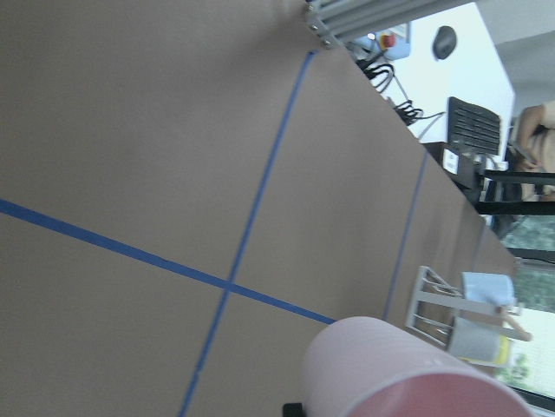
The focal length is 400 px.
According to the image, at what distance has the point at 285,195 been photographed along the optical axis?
1.807ft

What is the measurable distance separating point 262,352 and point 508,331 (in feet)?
1.771

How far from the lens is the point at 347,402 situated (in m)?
0.153

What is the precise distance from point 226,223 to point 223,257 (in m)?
0.040

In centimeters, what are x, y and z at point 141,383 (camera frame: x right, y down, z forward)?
(-13.8, 17.5, 40.9)

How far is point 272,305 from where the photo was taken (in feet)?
1.771

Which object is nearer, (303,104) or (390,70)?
(303,104)

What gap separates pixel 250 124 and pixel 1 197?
0.278 meters

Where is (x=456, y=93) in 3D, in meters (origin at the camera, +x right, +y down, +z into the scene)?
(0.533, -0.350, 1.204)

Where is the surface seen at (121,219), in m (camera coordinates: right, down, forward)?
(-0.151, 0.008, 0.389)

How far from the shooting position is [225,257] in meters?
0.481

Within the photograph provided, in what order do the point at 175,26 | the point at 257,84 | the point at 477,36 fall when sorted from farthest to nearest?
the point at 477,36, the point at 257,84, the point at 175,26

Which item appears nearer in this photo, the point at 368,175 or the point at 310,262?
the point at 310,262

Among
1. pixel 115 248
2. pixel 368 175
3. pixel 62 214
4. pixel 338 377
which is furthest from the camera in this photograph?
pixel 368 175

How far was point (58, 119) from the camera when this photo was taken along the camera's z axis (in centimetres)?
34.7

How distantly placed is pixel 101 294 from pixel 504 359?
0.736 m

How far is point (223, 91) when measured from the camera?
0.471 metres

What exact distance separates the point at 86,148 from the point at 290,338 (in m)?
0.367

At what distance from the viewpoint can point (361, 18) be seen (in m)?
0.523

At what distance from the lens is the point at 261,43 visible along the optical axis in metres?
0.510

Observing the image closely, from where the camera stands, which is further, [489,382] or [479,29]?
[479,29]

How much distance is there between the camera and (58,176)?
1.142 feet

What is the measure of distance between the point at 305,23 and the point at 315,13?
0.070ft
